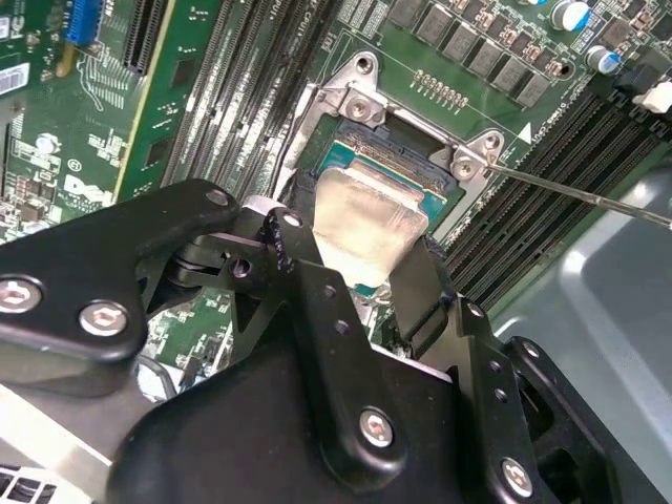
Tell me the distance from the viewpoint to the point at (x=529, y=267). 0.189 m
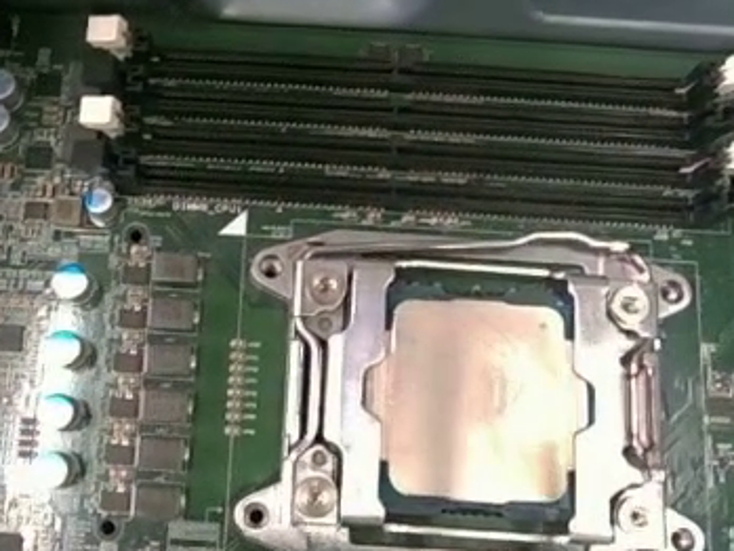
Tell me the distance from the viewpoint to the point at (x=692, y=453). 0.197 m
